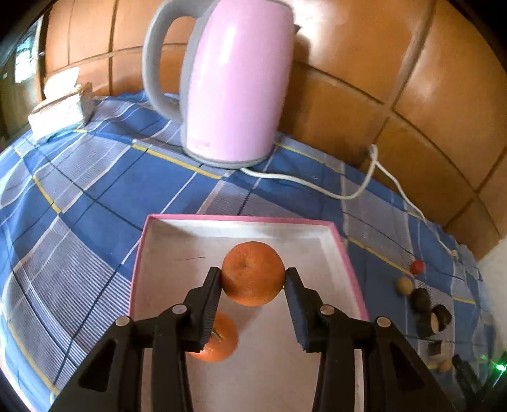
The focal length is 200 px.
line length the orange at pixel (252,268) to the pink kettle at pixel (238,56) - 8.2in
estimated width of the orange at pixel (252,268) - 1.4in
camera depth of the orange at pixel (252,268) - 4.1in
